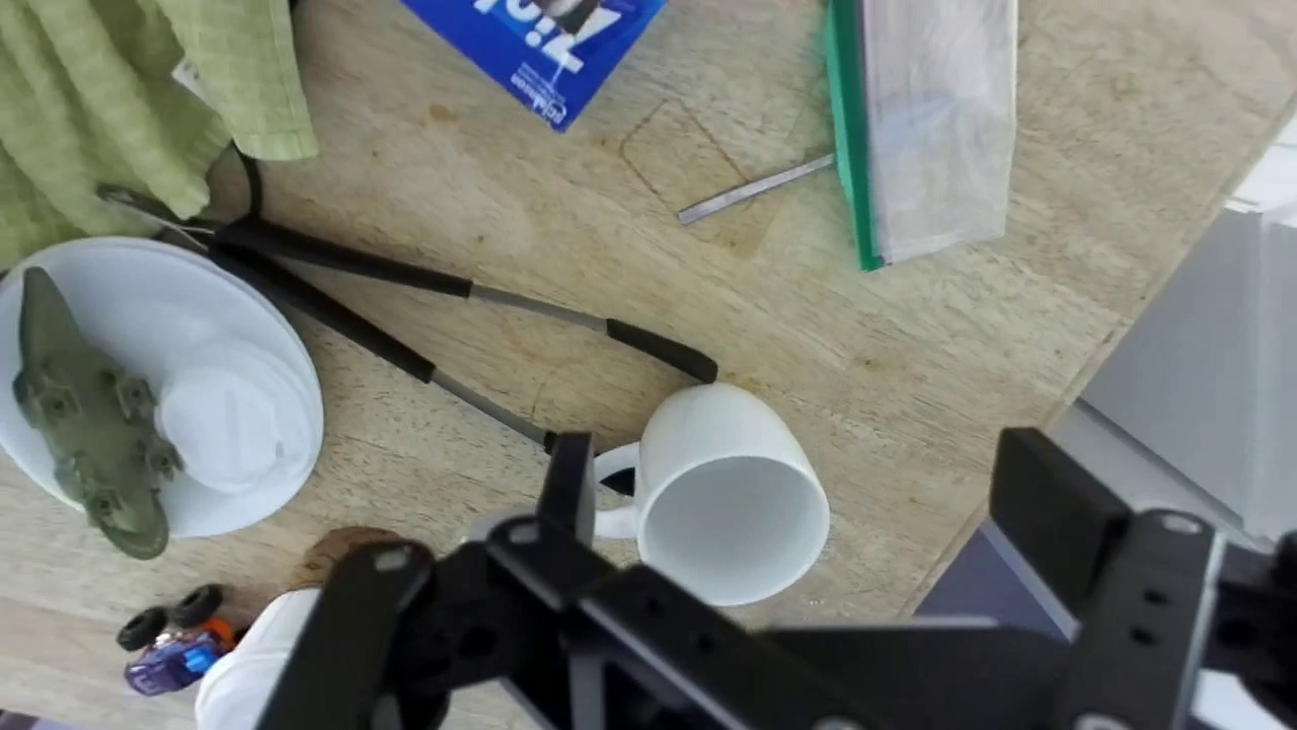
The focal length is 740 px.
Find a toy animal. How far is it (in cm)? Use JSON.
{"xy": [95, 406], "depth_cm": 38.4}
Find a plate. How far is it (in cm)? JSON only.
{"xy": [229, 298], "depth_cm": 38.3}
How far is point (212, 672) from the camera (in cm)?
42.6
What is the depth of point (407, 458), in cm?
45.3
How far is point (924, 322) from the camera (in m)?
0.440
